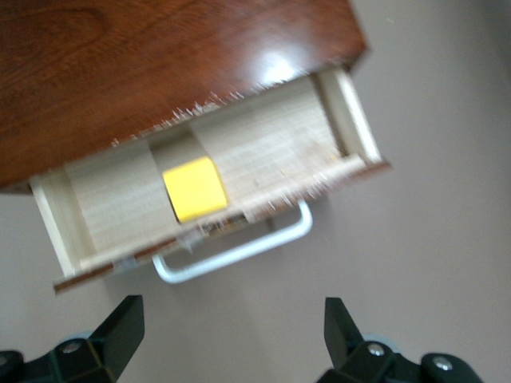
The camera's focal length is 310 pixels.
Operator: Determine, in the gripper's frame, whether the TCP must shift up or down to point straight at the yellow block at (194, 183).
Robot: Up.
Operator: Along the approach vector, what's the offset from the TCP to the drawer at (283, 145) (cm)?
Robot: 19.9 cm.
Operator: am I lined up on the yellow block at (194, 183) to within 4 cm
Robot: No.
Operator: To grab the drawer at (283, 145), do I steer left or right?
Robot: Right.
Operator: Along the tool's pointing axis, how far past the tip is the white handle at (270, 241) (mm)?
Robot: 153 mm.
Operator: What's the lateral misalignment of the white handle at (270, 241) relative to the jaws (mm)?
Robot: Right: 25 mm.
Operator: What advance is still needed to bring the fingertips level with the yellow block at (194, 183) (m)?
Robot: 0.145 m.
